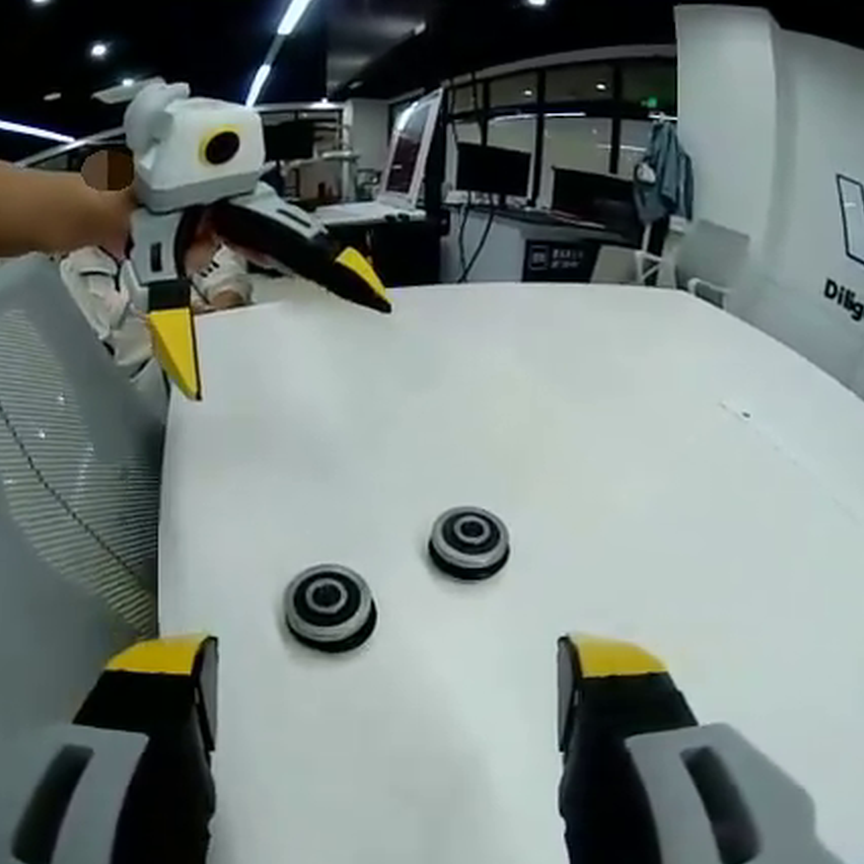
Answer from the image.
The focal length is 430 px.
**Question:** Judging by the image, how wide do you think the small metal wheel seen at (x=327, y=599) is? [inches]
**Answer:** 1.6

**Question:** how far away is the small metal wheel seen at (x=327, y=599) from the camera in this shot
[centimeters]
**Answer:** 18.8

